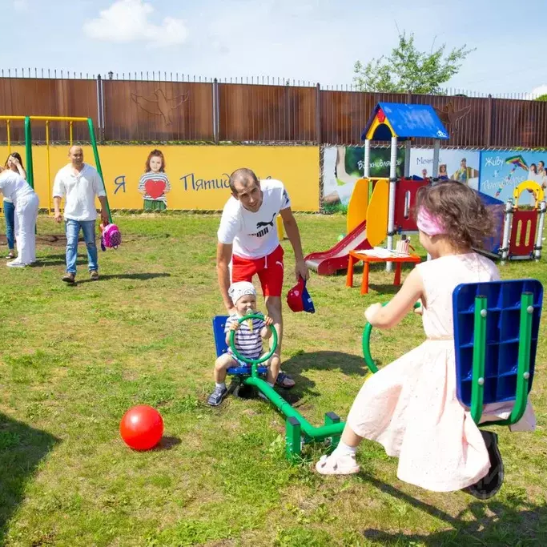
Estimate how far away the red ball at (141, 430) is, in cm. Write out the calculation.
Edge pixels: (142, 404), (142, 451)
True span: about 30.6 cm
Span in pixels = 451 - 404 = 47 px
Focal length: about 630 px
Depth = focal length * true span / span in pixels = 630 * 30.6 / 47 = 410.2 cm
